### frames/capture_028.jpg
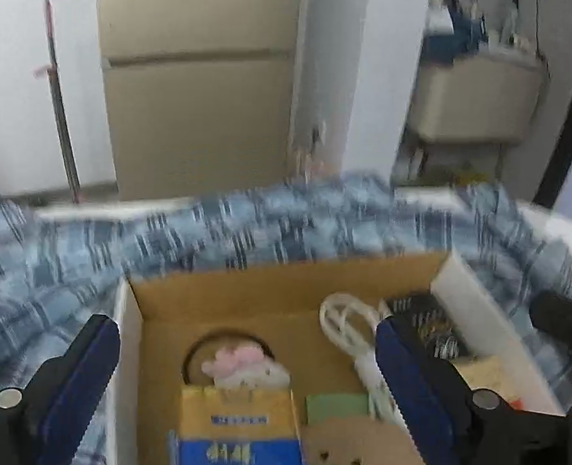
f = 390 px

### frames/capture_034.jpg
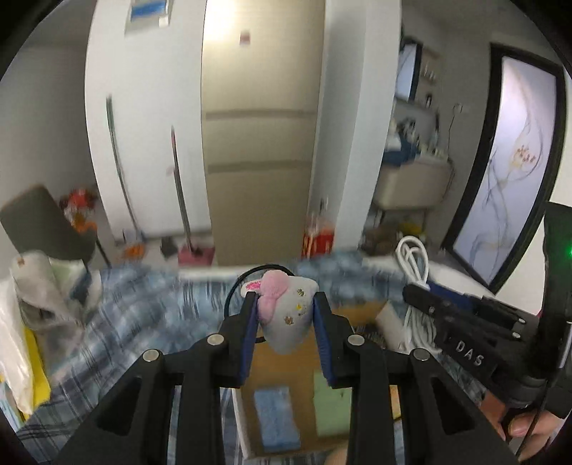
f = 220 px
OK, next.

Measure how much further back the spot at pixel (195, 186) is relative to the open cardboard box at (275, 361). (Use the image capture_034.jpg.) 116.3 cm
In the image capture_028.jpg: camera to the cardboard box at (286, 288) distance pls 25.7 cm
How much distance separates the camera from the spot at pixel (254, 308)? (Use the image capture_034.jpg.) 10.5 cm
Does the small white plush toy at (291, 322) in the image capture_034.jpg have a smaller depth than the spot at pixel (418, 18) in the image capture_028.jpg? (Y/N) Y
